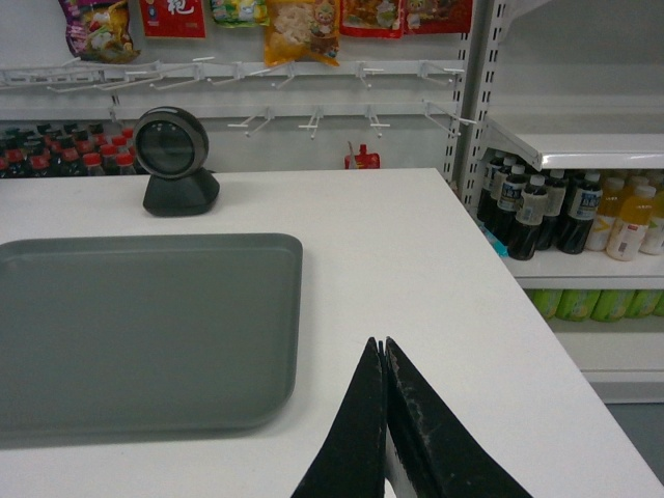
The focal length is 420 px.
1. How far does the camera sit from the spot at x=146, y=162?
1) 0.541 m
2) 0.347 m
1
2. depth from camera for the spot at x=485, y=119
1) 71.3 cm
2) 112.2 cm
2
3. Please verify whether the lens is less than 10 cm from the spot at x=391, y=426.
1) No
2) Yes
2
